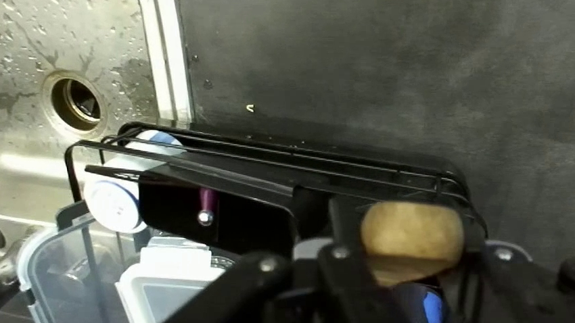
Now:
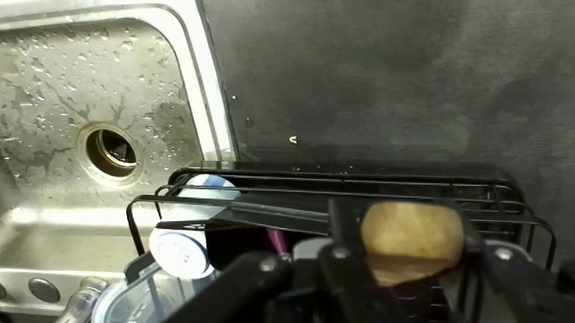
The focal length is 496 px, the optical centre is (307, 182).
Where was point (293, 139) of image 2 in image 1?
[250, 107]
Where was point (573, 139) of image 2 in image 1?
[527, 142]
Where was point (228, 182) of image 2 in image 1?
[176, 141]
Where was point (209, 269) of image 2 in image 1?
[141, 225]
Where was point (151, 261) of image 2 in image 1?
[85, 210]
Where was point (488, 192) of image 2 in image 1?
[435, 184]
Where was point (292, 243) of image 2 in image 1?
[224, 206]
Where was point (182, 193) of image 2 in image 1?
[128, 145]
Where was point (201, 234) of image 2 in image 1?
[134, 185]
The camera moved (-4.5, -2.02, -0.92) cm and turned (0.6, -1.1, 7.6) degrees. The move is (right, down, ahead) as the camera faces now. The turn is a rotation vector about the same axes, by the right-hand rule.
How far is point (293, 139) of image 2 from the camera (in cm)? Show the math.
In image 1: (250, 107)
Lens distortion: small
With the camera's turn undone = (250, 107) rotated by (-0.6, 1.1, -7.6) degrees = (251, 120)
Disparity in x = 251 − 293 = -42 px
Pixels from centre = 251 − 307 = -56 px
Depth = (focal length × move right − pixels from centre × move ahead) / disparity = (496 × (-4.5) − (-56) × (-0.92)) / (-42) = (-2232 − 51.52) / (-42) = -2283.52 / (-42) = 54.4 cm
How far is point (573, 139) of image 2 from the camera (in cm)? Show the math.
In image 1: (527, 142)
Lens distortion: small
With the camera's turn undone = (527, 142) rotated by (-0.6, 1.1, -7.6) degrees = (531, 117)
Disparity in x = 531 − 573 = -42 px
Pixels from centre = 531 − 307 = 224 px
Depth = (focal length × move right − pixels from centre × move ahead) / disparity = (496 × (-4.5) − 224 × (-0.92)) / (-42) = (-2232 − (-206.08)) / (-42) = -2025.92 / (-42) = 48.2 cm
